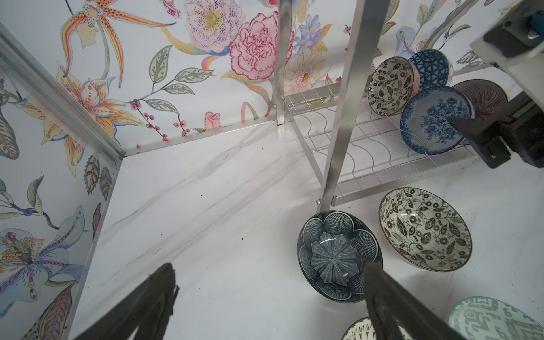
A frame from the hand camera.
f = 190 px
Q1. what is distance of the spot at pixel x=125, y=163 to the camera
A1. 19.2 inches

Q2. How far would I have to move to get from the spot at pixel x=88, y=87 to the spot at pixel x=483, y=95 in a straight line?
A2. 31.5 inches

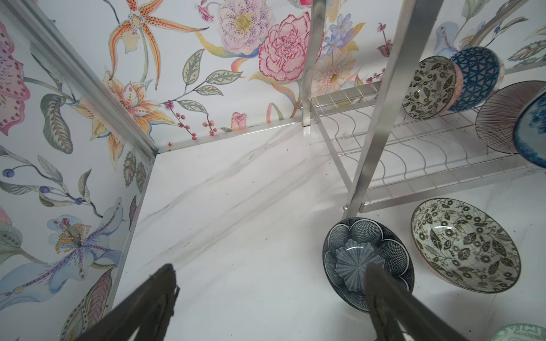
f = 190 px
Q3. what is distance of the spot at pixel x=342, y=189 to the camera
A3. 15.5 inches

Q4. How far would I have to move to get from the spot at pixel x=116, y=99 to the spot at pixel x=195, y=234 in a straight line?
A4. 14.4 inches

